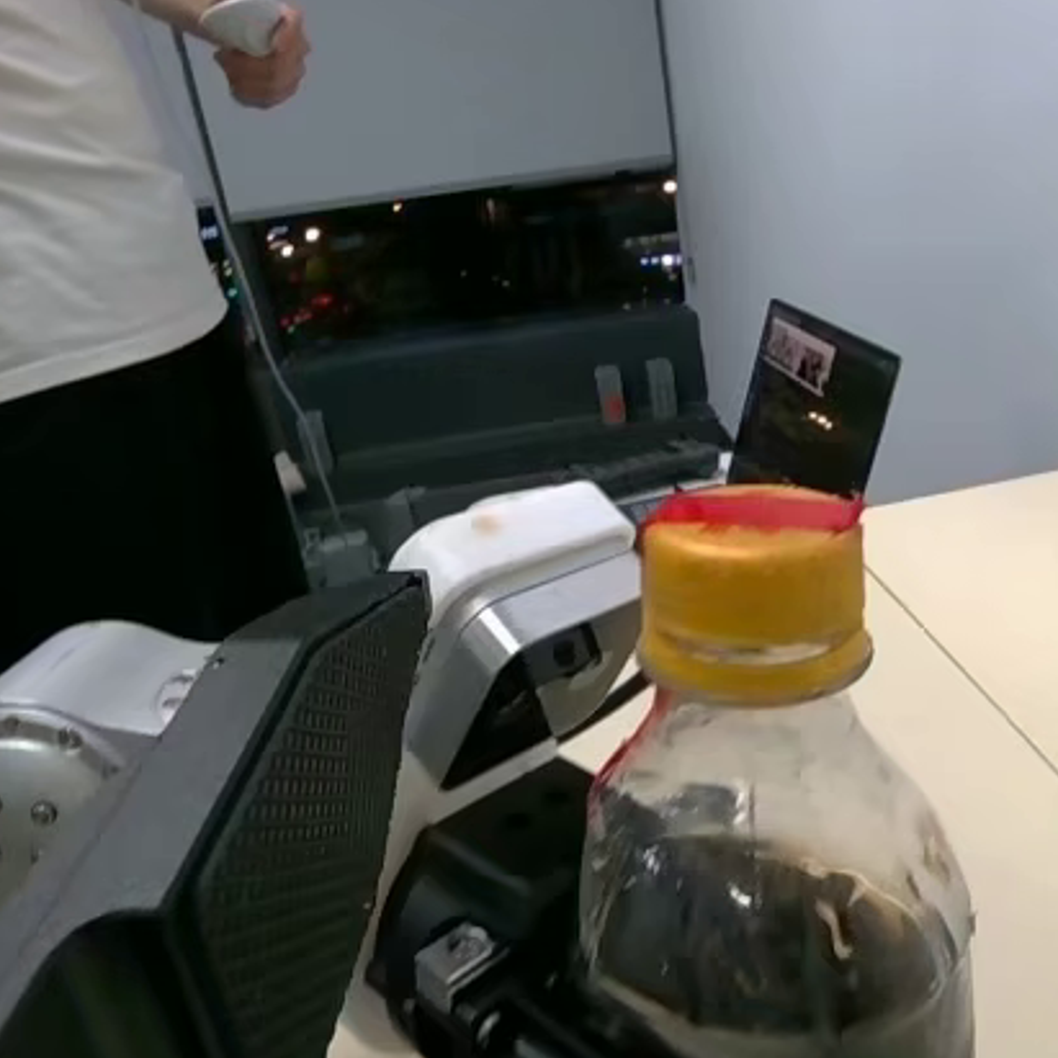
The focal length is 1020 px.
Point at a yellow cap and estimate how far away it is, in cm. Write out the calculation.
Location: (747, 595)
Opposite edges: (642, 594), (863, 594)
Span in pixels = 863 - 642 = 221 px
Actual span ≈ 2.4 cm
Depth = focal length * actual span / span in pixels = 1020 * 2.4 / 221 = 11.1 cm
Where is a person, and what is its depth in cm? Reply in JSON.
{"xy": [9, 145], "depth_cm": 70.4}
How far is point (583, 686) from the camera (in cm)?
17.2
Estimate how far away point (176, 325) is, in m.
0.811
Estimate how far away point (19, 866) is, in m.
0.231
